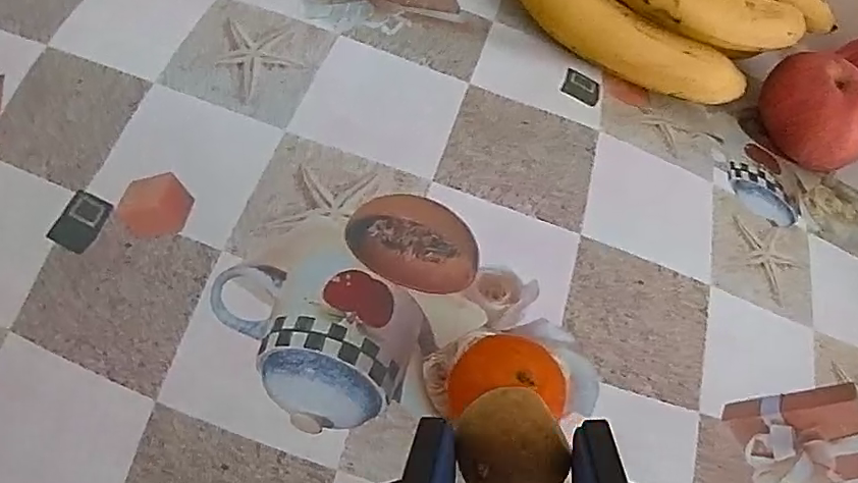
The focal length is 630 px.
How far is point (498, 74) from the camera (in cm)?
29.6
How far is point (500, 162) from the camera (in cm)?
27.1
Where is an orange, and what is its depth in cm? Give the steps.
Position in the image: (497, 361)
Opposite edges: (446, 378), (564, 375)
Span in the image = √((564 - 446)² + (378 - 375)²) = 118 px
Physical span ≈ 3.8 cm
Distance from the camera = focal length × physical span / span in the image = 630 × 3.8 / 118 = 20.3 cm
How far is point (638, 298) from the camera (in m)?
0.261
